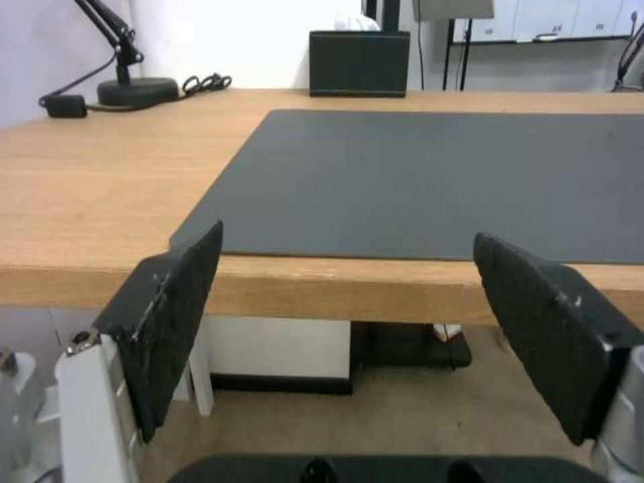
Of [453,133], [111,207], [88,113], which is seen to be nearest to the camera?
[111,207]

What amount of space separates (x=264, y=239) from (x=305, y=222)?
0.034 m

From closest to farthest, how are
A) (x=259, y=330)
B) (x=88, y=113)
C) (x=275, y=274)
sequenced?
(x=275, y=274), (x=88, y=113), (x=259, y=330)

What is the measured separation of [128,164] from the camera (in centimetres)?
35.2

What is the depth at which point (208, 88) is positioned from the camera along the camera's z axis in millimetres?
746

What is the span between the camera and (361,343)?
122.0 centimetres

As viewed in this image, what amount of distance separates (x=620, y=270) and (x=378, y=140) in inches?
10.21

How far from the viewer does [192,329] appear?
106 millimetres

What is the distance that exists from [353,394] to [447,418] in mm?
305

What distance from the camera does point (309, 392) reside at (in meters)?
1.132

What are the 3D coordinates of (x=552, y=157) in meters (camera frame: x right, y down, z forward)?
(0.245, -0.069, 0.345)

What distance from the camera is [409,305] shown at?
0.655ft

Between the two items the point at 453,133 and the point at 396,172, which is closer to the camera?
the point at 396,172

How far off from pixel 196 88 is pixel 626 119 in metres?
0.764

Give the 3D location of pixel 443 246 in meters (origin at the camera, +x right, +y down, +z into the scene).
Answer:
(0.080, 0.001, 0.214)

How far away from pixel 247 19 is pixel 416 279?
0.736 meters

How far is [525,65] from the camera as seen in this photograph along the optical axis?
2.939 m

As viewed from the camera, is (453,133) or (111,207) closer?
(111,207)

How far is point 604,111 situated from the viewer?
0.520m

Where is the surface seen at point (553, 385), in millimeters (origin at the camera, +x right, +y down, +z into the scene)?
(61, 28, 86)

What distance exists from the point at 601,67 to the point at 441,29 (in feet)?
4.850

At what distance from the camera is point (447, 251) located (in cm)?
20.8

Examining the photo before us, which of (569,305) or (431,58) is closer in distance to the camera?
(569,305)
